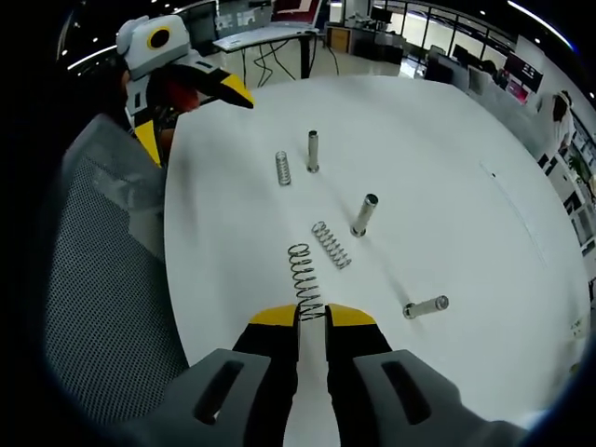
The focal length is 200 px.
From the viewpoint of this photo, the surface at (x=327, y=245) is 202 millimetres away.
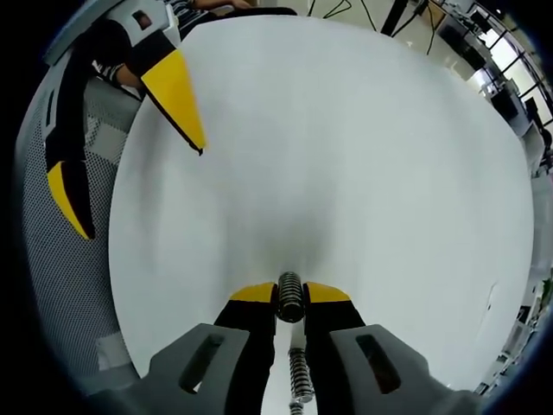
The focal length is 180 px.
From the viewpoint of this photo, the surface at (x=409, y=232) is 138 millimetres away.
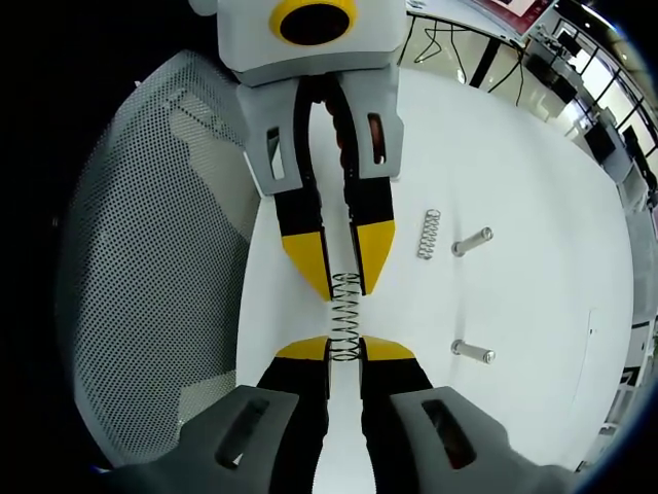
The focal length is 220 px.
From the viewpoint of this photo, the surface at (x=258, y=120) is 88 millimetres away.
